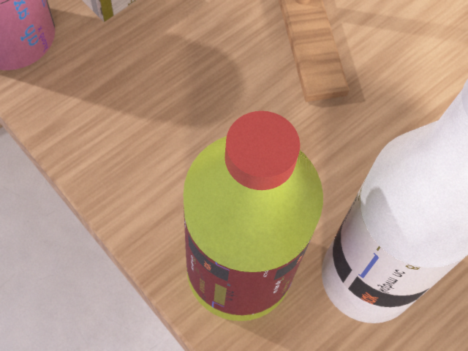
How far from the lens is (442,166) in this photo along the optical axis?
0.275 metres

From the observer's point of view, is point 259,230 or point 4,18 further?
point 4,18

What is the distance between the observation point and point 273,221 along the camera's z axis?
0.307m

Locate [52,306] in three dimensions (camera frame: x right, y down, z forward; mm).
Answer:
(-346, 249, 1351)

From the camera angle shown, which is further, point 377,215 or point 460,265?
point 460,265

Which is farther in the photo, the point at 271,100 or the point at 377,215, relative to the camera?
the point at 271,100

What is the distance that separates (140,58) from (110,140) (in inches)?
2.66

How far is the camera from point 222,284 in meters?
0.364

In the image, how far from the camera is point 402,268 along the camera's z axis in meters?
0.334

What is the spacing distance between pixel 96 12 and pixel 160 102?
0.283 ft

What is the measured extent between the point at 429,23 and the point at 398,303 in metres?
0.236

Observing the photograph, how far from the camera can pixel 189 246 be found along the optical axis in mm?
363

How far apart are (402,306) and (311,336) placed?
60 mm

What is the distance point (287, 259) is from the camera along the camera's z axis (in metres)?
0.331

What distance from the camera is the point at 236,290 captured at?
0.366 metres

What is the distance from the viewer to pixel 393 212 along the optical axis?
305 mm

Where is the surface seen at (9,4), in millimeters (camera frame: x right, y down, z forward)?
(-136, -104, 429)
